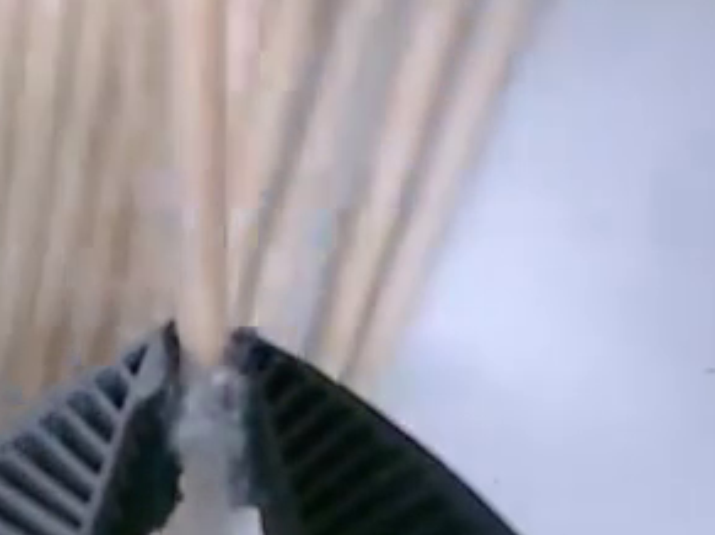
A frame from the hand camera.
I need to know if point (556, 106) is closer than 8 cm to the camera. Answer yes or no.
no
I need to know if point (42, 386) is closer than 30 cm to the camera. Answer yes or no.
yes
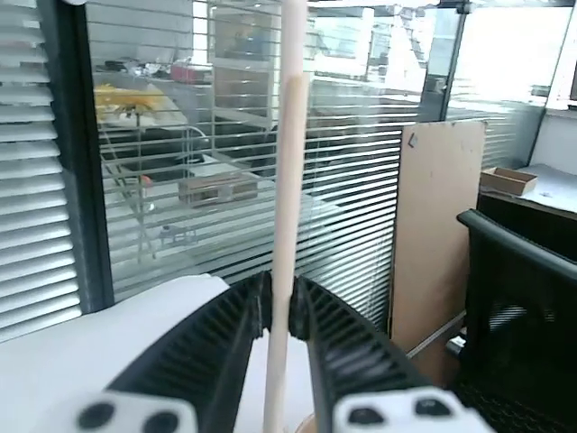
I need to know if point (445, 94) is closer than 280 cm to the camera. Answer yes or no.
yes
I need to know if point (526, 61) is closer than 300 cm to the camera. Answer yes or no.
yes
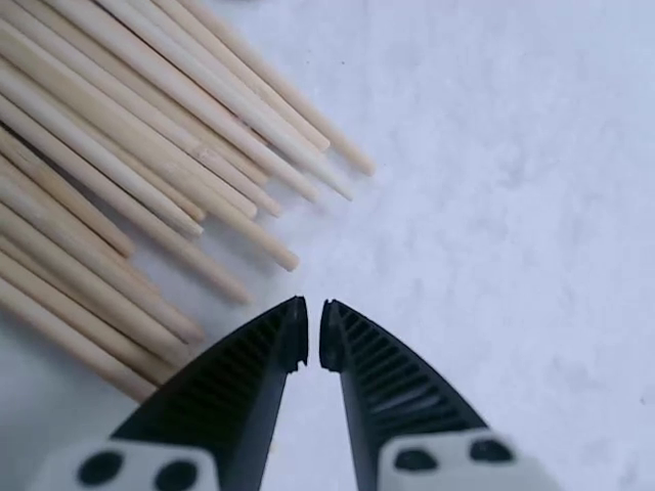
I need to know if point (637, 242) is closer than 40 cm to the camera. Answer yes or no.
yes
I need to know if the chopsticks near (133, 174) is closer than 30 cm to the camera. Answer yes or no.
yes
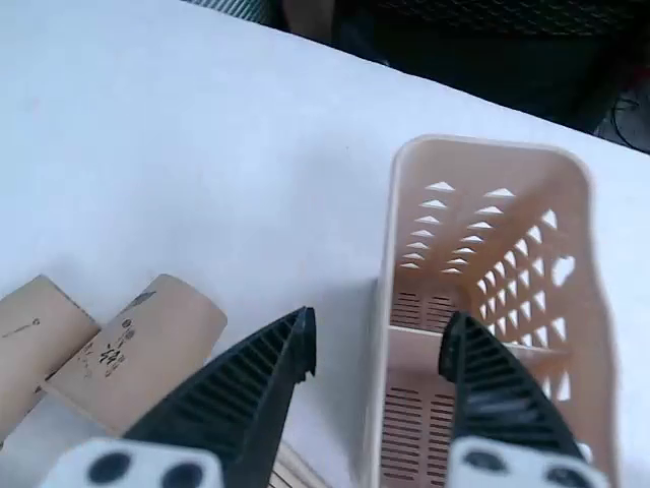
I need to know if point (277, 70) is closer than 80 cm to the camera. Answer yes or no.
yes
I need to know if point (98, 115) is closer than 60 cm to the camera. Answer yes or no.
yes
